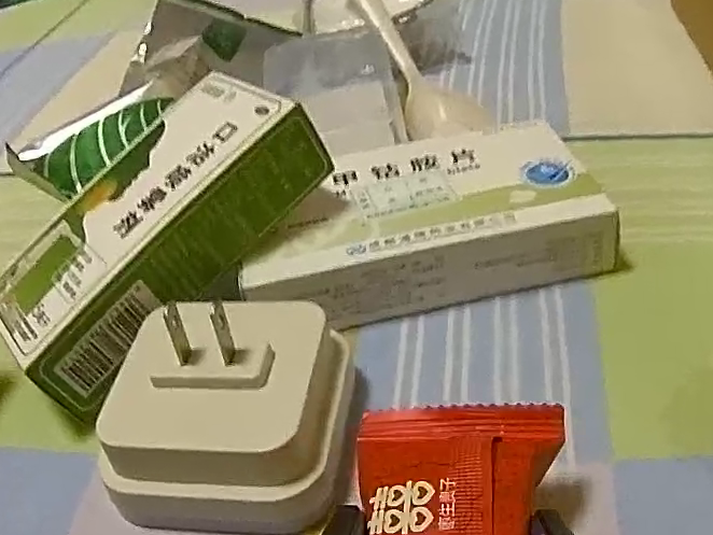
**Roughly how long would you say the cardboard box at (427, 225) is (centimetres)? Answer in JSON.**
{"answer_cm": 11.5}

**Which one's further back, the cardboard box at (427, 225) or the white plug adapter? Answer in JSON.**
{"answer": "cardboard box"}

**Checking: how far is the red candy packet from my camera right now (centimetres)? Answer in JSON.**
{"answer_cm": 13.7}

